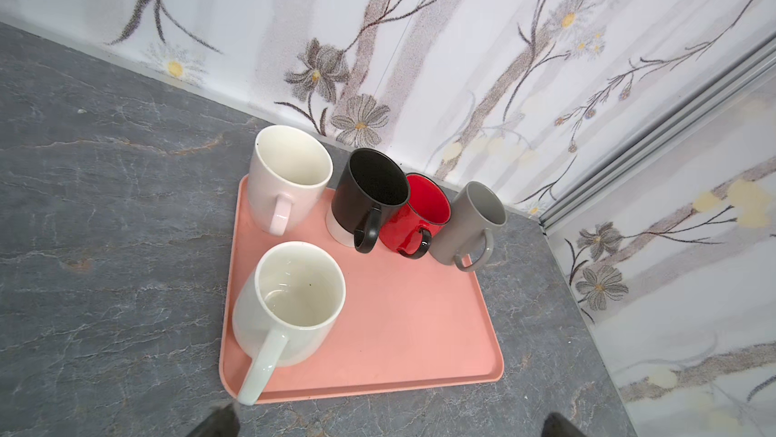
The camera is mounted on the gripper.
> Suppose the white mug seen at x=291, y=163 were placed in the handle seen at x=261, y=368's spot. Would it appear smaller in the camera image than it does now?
no
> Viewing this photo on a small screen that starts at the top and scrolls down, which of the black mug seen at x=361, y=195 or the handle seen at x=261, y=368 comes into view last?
the handle
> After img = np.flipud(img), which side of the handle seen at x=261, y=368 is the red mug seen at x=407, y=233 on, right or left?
right
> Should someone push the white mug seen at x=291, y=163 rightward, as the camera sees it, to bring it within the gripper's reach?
yes
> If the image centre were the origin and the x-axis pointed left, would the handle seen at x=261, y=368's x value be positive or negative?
positive
